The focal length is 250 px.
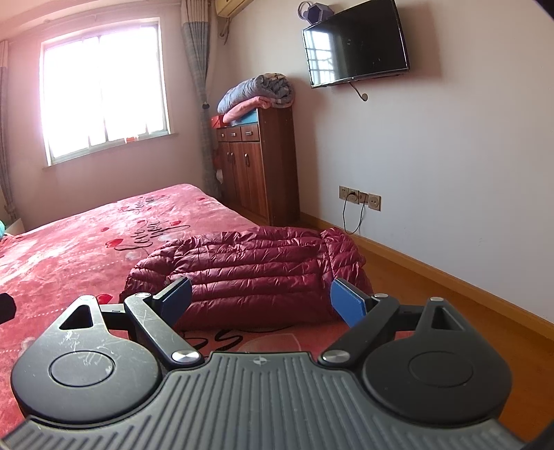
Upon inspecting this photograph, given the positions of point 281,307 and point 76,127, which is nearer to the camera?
point 281,307

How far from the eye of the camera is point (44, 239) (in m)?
1.050

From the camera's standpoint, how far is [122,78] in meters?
1.944

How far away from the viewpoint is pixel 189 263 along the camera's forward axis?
19.58 inches

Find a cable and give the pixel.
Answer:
(361, 214)

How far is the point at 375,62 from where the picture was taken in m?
0.891

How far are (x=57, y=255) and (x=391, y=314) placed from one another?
121.7cm

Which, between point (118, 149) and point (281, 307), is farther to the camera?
point (118, 149)

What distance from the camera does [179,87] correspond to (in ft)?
7.167

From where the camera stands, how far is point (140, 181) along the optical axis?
2.290 metres

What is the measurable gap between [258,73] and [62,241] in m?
1.918

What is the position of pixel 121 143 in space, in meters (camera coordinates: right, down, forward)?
(-1.347, -0.759, 2.098)

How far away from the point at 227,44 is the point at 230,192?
1.598m

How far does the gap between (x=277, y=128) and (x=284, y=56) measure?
22.60 inches

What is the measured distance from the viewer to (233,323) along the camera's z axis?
14.09 inches

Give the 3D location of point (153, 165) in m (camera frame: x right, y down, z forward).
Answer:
(-1.061, -0.561, 2.314)

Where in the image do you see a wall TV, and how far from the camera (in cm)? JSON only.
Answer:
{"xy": [357, 43], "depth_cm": 92.7}

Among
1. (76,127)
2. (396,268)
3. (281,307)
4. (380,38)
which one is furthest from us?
(76,127)

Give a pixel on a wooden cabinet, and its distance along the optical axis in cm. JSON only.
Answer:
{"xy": [262, 166], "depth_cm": 177.0}

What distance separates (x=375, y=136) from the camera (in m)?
1.172

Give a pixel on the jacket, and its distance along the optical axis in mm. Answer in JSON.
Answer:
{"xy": [252, 273], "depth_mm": 436}
